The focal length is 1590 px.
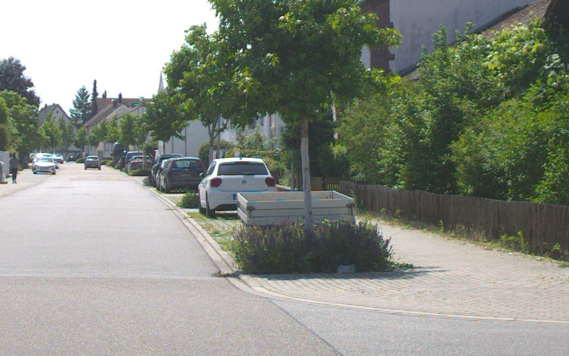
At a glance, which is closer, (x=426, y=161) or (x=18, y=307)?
(x=18, y=307)

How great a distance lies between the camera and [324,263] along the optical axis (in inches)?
819

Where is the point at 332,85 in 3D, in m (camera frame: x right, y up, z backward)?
(0.65, 1.24, -21.50)

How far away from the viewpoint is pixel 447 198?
3322 centimetres

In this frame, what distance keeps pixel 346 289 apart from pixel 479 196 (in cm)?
882

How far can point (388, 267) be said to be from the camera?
69.5 ft

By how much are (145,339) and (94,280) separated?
7326 mm

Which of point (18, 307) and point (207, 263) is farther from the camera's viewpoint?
point (207, 263)

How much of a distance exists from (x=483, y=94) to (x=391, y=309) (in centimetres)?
1620

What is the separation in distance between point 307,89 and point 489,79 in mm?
11823

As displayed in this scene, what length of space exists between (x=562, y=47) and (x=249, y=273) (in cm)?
1190

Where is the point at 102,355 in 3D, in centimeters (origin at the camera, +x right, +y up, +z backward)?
(-138, -133, -1196)

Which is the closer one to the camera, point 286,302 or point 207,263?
point 286,302

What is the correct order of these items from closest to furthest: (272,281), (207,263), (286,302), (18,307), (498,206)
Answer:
1. (18,307)
2. (286,302)
3. (272,281)
4. (207,263)
5. (498,206)

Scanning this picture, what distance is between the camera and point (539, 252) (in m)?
23.7

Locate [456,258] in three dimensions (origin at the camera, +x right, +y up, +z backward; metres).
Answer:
(2.61, -1.21, -24.25)

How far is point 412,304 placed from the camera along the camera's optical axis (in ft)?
56.6

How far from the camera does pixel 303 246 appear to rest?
20942mm

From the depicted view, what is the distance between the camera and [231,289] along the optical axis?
19.7 metres

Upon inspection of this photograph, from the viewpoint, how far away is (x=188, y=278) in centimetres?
2115

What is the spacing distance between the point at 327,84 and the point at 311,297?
4196 millimetres

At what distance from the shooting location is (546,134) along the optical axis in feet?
86.4

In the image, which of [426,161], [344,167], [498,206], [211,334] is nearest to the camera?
[211,334]
